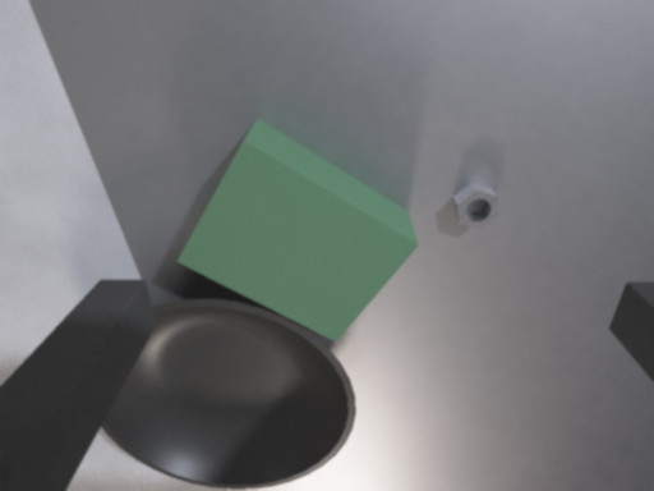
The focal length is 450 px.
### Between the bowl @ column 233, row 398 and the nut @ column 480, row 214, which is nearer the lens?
nut

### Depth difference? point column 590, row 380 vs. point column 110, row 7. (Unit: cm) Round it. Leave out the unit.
7

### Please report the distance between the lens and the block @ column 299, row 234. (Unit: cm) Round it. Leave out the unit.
14

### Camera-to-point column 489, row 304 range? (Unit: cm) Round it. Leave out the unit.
18

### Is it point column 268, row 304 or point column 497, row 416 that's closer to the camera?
point column 268, row 304

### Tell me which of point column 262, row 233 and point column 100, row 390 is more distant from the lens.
point column 262, row 233

